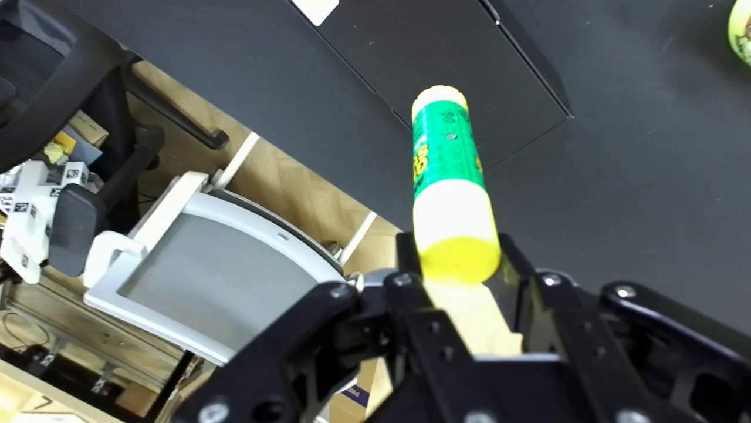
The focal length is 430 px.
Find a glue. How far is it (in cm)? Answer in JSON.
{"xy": [448, 153], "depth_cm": 18.3}
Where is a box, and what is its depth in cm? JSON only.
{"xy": [462, 70], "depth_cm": 30.5}
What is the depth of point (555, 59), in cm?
36.1
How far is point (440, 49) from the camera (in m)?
0.299
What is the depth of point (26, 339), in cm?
276.3
